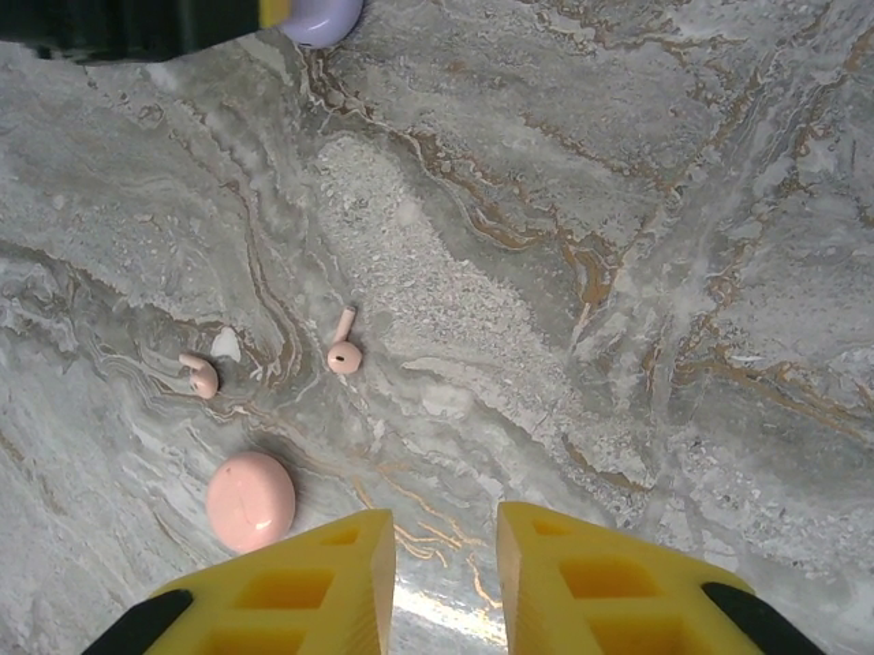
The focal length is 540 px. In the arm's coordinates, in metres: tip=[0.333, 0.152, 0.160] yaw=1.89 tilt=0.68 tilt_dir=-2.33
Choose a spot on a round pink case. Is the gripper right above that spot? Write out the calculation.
Round pink case: at (249, 501)
Going straight down, the gripper lands at: (565, 452)
Offset right in the image ~ -0.149 m
Offset up in the image ~ -0.026 m
Image right, in the arm's axes = (cos(yaw), sin(yaw)) = (cos(1.89), sin(1.89)) = (-0.314, 0.949)
Image up, in the arm's axes = (-sin(yaw), cos(yaw)) = (-0.949, -0.314)
Move = offset right * image right + offset up * image up = -0.149 * (-0.314, 0.949) + (-0.026) * (-0.949, -0.314) = (0.071, -0.133) m
Goal = tip + move = (0.333, 0.152) + (0.071, -0.133) = (0.404, 0.019) m
Distance to move = sqrt(0.071**2 + (-0.133)**2) = 0.151 m
Lined up (within 0.02 m)? 0.151 >= 0.02, so no
